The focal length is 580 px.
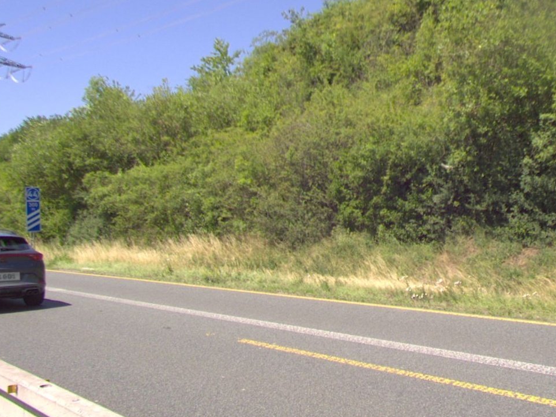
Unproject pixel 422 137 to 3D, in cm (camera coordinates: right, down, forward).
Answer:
(373, -178, 1453)

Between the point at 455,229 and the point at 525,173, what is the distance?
227 cm

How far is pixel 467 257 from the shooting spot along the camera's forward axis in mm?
13094

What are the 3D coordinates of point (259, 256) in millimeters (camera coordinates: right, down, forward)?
(-571, 1544, 19095)

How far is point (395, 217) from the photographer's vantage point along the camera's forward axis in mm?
14981

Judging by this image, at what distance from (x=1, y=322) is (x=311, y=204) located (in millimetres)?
10020

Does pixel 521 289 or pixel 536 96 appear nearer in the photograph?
pixel 521 289

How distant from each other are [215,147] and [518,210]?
1294 centimetres

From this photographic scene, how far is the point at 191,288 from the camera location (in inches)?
609

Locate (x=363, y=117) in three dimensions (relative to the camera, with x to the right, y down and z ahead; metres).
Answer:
(2.51, -2.59, 16.77)

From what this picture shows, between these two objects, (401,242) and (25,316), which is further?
(401,242)

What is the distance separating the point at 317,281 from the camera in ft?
45.8

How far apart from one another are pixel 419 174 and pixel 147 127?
1623 centimetres

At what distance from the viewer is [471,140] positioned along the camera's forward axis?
1324 cm

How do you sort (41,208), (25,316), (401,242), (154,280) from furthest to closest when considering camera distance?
(41,208) > (154,280) > (401,242) > (25,316)

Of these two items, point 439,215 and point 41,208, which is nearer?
point 439,215

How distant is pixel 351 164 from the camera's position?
1634 centimetres

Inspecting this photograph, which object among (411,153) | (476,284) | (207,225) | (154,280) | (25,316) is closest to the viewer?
(25,316)

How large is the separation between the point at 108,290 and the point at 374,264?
272 inches

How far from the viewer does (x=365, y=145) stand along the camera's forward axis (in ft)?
54.2

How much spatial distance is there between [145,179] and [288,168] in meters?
9.26

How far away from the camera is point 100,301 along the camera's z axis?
12.9 meters

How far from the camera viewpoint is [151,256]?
23843mm
